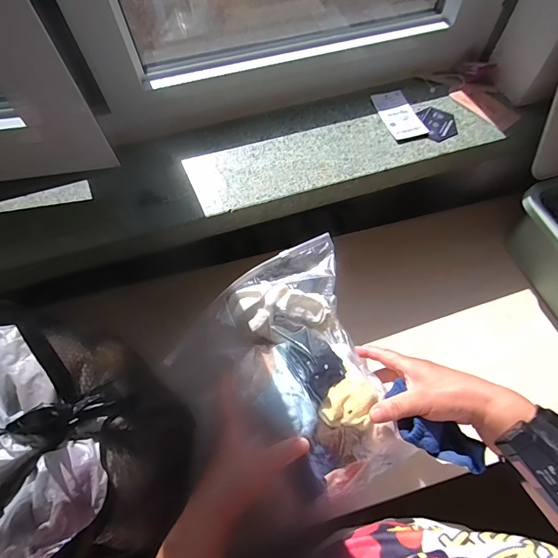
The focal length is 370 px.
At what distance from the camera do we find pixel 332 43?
615 mm

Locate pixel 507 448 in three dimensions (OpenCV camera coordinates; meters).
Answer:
(0.193, 0.143, 0.302)

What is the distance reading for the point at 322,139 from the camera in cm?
52.9

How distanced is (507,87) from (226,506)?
688mm

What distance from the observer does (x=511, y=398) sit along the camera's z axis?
0.344 m

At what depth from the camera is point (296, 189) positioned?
1.600ft

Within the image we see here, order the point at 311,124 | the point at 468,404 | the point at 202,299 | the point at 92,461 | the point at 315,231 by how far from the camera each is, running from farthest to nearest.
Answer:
the point at 315,231 → the point at 202,299 → the point at 311,124 → the point at 468,404 → the point at 92,461

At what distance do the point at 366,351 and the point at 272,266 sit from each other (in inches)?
6.45

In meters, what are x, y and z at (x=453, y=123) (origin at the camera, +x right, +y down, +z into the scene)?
(0.262, -0.233, 0.538)

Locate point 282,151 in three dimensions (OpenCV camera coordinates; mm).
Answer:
(5, -181, 519)

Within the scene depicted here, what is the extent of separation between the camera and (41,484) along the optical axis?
0.288m

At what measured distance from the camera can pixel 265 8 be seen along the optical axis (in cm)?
81.5

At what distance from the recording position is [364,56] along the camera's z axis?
630 mm

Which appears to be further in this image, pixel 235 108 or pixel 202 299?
pixel 202 299

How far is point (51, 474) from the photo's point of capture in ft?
0.942

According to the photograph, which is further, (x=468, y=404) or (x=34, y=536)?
(x=468, y=404)

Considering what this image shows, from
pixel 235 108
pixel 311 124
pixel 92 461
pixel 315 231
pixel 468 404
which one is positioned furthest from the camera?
pixel 315 231

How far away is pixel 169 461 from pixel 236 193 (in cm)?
32.5

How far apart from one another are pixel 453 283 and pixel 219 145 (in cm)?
50.2

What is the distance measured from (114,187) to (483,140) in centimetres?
52.2

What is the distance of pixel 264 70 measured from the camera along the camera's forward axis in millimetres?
606

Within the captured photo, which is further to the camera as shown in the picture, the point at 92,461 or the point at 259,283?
the point at 259,283

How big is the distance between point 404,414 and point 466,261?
0.418m
